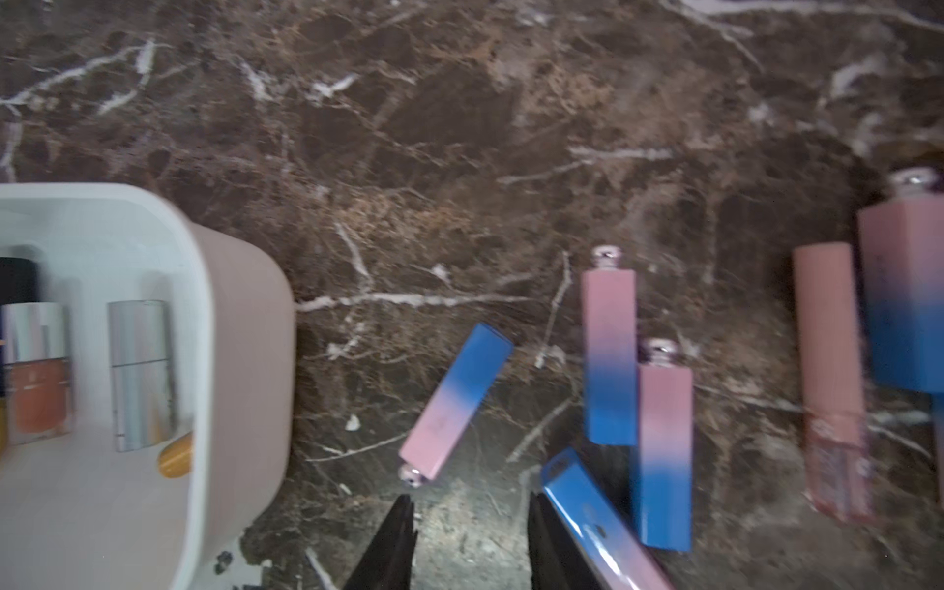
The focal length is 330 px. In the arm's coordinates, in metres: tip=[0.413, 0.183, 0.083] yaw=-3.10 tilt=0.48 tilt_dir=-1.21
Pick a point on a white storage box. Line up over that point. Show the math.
White storage box: at (103, 525)
Spot straight below the gripper: (494, 401)
Error right in the picture ≈ -0.238 m
Error up in the picture ≈ -0.082 m
Picture right, in the arm's axes = (cos(yaw), sin(yaw)) = (cos(-3.10), sin(-3.10)) = (-0.999, -0.042)
Picture up, in the arm's axes = (-sin(yaw), cos(yaw)) = (0.042, -0.999)
Move = error right × picture right + error up × picture up = -0.238 × (-0.999, -0.042) + (-0.082) × (0.042, -0.999) = (0.234, 0.092) m
Target = tip + move = (0.413, 0.183) + (0.234, 0.092) = (0.647, 0.275) m
Distance to move = √(0.234² + 0.092²) = 0.251 m
Lined up to begin with (within 0.02 m)? 0.251 ≥ 0.02, so no
